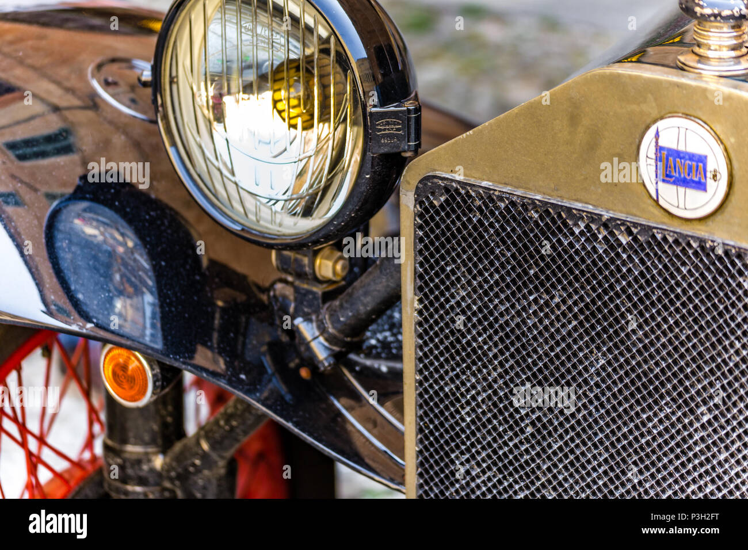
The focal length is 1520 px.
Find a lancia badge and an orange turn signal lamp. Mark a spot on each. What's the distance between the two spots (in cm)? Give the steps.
Lancia badge: pixel (684, 166), depth ≈ 84.5 cm
Orange turn signal lamp: pixel (127, 376), depth ≈ 114.5 cm
Gap across the image ≈ 38.3 cm
Depth gap = 114.5 - 84.5 = 30.0 cm
Distance = sqrt(gap across the image^2 + depth gap^2) = sqrt(38.3^2 + 30.0^2) = 48.7 cm
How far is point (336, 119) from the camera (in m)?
0.96
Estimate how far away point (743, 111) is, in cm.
82.6
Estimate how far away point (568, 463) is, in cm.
96.2
